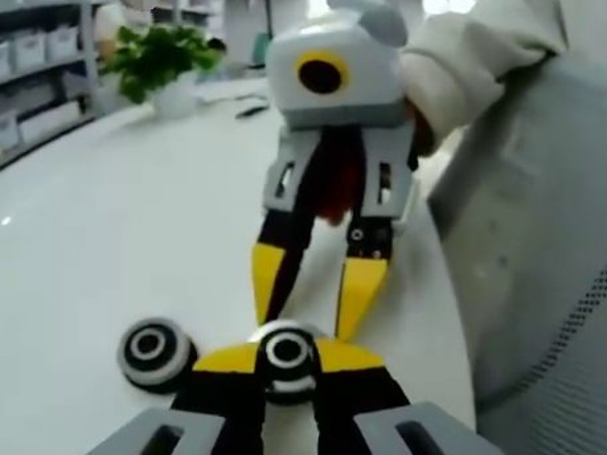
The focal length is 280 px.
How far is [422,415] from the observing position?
0.054 meters

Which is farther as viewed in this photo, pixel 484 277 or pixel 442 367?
pixel 484 277

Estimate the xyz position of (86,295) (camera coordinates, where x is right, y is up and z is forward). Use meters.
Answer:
(-0.165, -0.056, 0.166)

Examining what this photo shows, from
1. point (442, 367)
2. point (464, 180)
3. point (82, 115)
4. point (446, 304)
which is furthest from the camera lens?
point (82, 115)

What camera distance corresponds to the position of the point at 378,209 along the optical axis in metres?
0.141

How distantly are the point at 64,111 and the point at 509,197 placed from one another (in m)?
2.831

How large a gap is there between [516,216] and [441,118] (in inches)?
4.05

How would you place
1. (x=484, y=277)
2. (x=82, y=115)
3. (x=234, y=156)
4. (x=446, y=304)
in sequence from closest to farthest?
1. (x=446, y=304)
2. (x=484, y=277)
3. (x=234, y=156)
4. (x=82, y=115)

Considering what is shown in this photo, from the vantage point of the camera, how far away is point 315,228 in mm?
240

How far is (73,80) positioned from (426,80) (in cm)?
307.2

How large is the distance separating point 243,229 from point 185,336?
0.122m

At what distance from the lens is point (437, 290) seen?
17.6cm

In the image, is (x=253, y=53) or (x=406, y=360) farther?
(x=253, y=53)

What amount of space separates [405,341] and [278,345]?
0.073 meters

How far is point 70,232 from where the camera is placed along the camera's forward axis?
236mm

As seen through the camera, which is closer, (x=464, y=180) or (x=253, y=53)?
(x=464, y=180)

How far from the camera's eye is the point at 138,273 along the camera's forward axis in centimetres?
19.0

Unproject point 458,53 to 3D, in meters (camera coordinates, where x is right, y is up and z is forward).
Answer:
(0.139, 0.148, 0.184)

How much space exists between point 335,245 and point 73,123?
8.504ft

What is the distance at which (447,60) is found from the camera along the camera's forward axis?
0.186 m

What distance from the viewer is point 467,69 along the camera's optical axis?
18.5cm

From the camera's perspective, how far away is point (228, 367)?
86 mm

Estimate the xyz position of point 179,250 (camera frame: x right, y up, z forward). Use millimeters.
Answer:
(-102, -20, 216)
